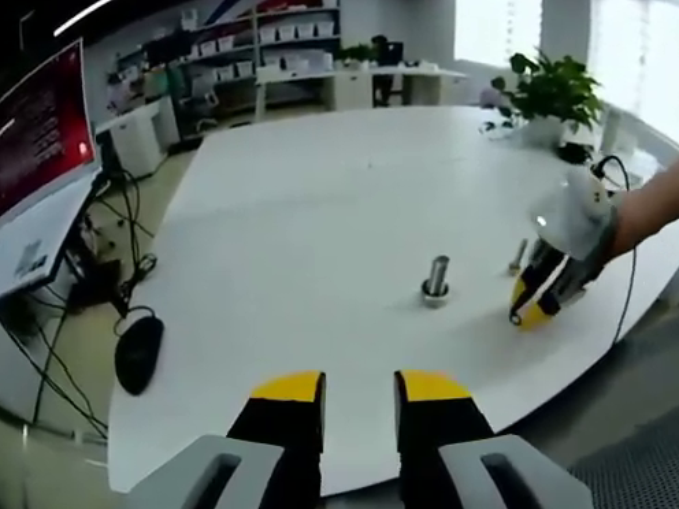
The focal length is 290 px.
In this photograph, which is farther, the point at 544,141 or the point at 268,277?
the point at 544,141

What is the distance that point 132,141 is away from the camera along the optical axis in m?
2.457

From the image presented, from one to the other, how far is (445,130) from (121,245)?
2360mm

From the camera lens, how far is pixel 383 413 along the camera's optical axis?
0.820 feet

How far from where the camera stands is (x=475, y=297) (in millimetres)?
347

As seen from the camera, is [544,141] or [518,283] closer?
[518,283]

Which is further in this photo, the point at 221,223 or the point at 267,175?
the point at 267,175

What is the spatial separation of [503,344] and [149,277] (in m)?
0.531

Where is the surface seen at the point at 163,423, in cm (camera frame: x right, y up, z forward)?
(-19.6, -18.7, 23.7)

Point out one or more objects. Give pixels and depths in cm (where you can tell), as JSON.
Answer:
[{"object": "monitor", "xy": [36, 136]}, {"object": "black mouse", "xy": [138, 350], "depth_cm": 28.3}, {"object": "stud", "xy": [436, 279], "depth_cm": 32.5}, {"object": "potted plant", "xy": [556, 88], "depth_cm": 62.1}]

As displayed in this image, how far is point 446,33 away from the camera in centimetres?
319.1

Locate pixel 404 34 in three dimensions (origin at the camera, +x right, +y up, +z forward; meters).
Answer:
(1.131, 3.992, 4.078)

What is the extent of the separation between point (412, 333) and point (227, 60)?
551.4 cm

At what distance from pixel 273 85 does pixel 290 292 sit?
5.171m

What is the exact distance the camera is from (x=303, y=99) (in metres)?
4.608

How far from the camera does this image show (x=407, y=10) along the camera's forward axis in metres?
3.769

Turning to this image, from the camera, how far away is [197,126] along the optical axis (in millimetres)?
3801

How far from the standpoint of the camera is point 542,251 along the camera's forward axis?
268 millimetres
